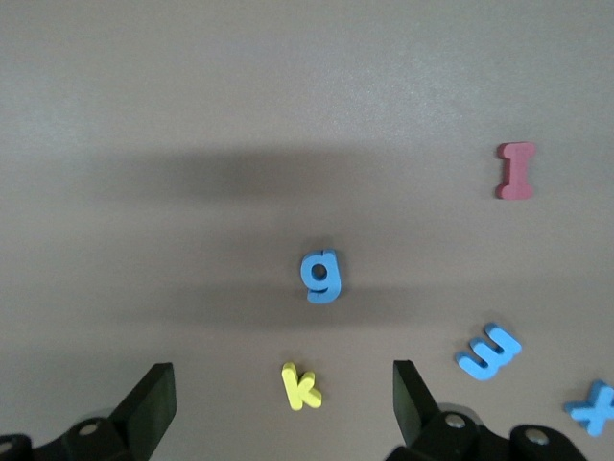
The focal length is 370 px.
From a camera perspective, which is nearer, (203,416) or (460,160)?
(460,160)

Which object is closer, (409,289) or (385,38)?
(385,38)

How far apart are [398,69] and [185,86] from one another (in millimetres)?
122

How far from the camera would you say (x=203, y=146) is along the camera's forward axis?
0.22 m

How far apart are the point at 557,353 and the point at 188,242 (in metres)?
0.25

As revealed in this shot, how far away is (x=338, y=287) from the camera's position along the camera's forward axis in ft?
0.76

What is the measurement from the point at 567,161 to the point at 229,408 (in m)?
0.27

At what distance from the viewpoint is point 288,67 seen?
0.683ft

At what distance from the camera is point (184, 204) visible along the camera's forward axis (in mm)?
233

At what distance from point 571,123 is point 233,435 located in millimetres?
300

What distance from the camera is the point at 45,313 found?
0.26 meters

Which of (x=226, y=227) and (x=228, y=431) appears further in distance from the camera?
(x=228, y=431)

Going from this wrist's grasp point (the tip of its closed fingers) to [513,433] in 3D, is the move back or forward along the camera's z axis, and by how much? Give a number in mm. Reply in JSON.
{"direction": "back", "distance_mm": 66}

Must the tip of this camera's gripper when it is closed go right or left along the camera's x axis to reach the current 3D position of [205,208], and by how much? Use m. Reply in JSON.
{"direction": "left", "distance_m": 0.054}

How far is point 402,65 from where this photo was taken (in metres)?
0.20

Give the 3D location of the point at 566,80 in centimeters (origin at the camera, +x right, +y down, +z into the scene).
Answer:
(14.0, -8.2, 19.9)

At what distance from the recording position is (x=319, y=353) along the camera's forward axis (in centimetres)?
25.1

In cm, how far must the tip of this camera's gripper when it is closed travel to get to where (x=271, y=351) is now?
9.4

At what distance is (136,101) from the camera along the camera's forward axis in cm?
21.9

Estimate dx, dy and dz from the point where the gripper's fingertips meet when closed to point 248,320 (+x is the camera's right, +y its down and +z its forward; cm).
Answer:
(-3.0, -0.1, 8.5)

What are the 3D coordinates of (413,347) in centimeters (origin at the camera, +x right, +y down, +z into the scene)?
(6.9, 7.6, 24.5)

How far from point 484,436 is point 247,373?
0.19 metres

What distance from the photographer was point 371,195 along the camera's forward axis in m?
0.22

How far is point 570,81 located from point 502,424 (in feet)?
0.73

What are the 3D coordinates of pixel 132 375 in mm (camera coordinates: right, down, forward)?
(-128, 104, 267)
